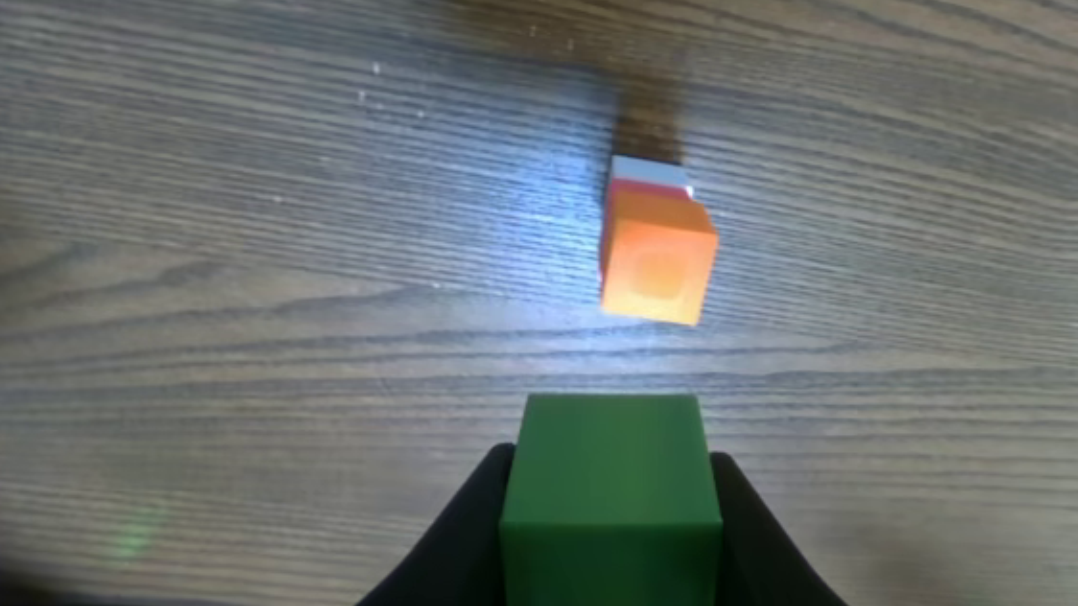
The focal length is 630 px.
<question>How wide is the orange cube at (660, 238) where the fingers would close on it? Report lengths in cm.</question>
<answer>approximately 2.8 cm</answer>
